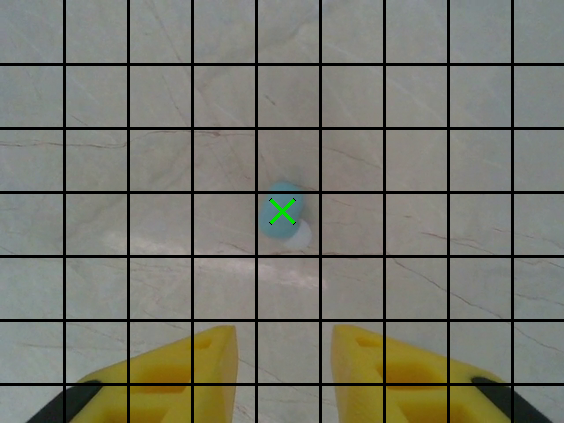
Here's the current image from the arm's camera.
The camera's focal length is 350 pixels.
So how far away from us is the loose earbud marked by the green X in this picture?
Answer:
Roughly 5.0 in
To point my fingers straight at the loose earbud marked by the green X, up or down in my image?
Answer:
Up
